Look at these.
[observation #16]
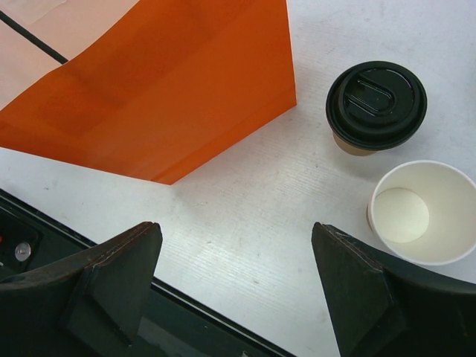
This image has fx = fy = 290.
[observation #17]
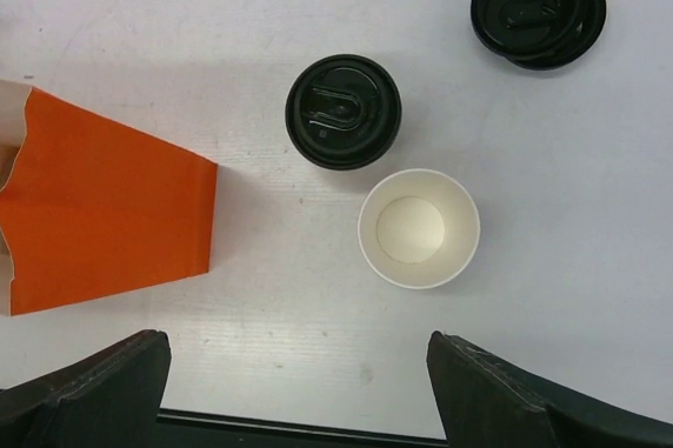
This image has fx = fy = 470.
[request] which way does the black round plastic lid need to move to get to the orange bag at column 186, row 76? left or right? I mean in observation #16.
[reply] Left
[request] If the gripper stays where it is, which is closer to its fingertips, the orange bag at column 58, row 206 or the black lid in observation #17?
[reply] The orange bag
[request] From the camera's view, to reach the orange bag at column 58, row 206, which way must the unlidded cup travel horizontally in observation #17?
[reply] Left
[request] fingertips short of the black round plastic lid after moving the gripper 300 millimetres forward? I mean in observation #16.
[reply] No
